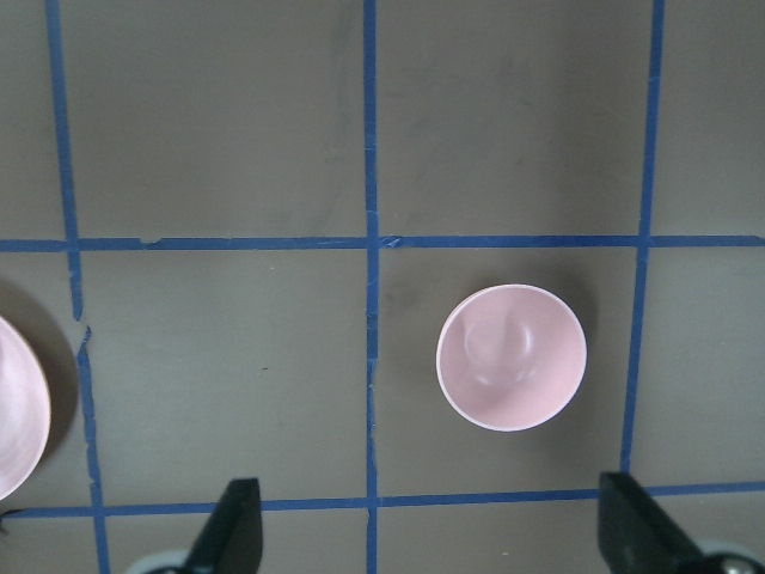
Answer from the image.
The gap from the gripper tips to the bowl at [510, 355] is around 337 millimeters.
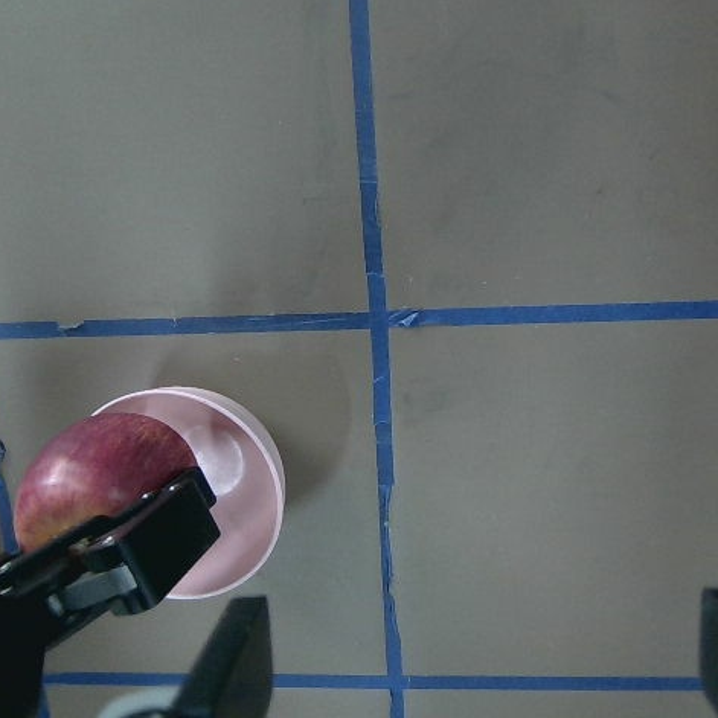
The gap from the gripper tips to the apple is around 225 millimeters.
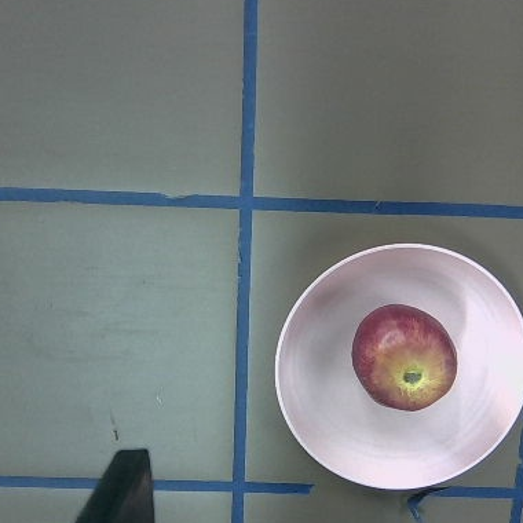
The gap from the gripper tips to the bowl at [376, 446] is around 372 millimeters.
